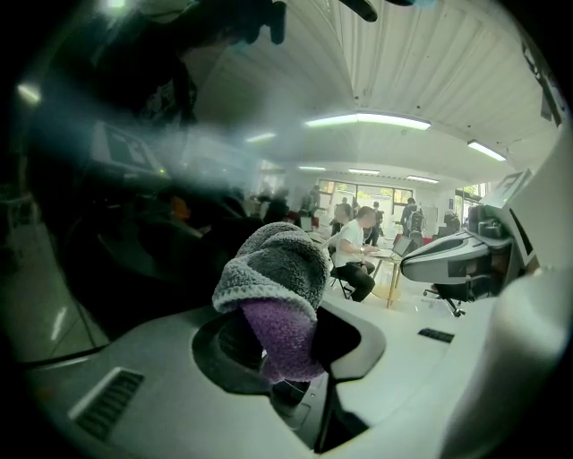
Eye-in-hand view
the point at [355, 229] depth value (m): 1.49
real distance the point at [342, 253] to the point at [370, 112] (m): 2.09
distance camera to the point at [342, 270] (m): 1.55
